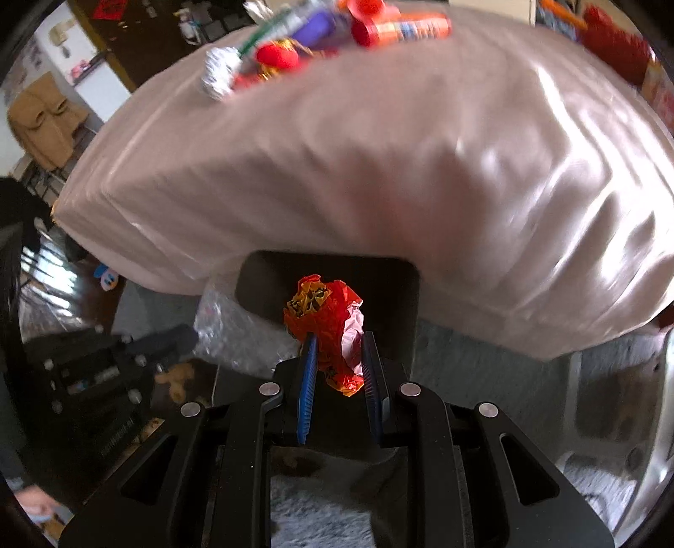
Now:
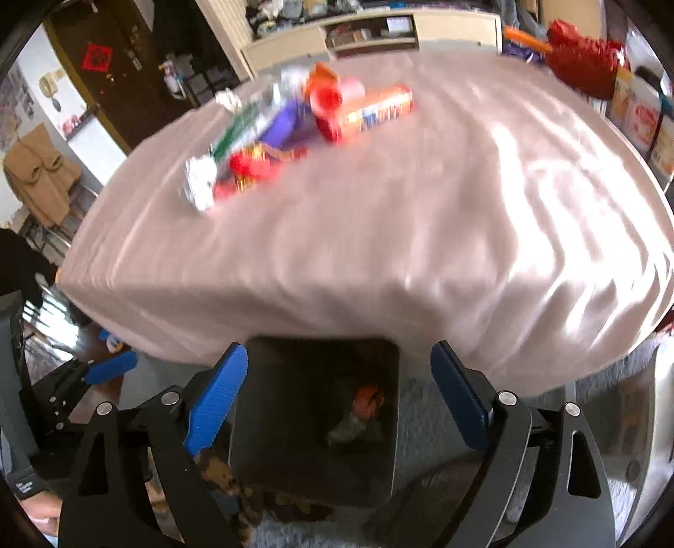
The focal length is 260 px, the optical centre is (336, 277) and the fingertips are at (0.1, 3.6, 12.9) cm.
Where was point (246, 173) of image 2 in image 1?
[272, 63]
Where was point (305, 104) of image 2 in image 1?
[340, 14]
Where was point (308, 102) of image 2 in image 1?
[344, 10]
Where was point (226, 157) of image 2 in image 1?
[251, 53]
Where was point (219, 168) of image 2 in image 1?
[242, 63]
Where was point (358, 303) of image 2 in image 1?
[398, 173]
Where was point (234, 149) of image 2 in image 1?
[261, 43]
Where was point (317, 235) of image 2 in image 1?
[352, 105]
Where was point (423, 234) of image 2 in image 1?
[471, 111]
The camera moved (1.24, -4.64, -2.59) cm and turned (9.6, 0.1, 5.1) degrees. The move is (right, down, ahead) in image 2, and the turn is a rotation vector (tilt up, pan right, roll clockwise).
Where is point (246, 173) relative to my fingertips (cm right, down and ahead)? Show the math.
In image 1: (272, 63)
Lens distortion: too large to triangulate
Depth: about 19.4 cm
Right of the camera: about -7.4 cm
Down from the camera: about -8.6 cm
Offset = (right, down, depth) - fingertips = (-7.4, -8.6, 19.4) - (0.1, 3.6, 12.9) = (-7.5, -12.2, 6.5) cm
Would the fingertips close on that exact spot? no
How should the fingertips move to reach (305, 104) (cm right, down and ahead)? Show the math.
In image 1: (340, 14)
Lens distortion: too large to triangulate
Depth: about 20.4 cm
Right of the camera: about -2.9 cm
Down from the camera: about -16.3 cm
Offset = (right, down, depth) - fingertips = (-2.9, -16.3, 20.4) - (0.1, 3.6, 12.9) = (-3.0, -19.9, 7.5) cm
Would the fingertips close on that exact spot? no
